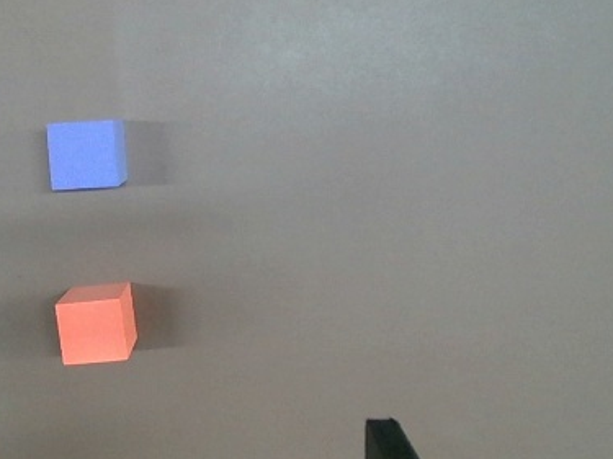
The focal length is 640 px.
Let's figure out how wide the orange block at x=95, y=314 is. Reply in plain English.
Around 7.1 centimeters, I'd say.
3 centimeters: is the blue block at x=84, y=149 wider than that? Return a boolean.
true
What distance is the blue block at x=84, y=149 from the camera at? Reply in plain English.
Around 56.9 centimeters.
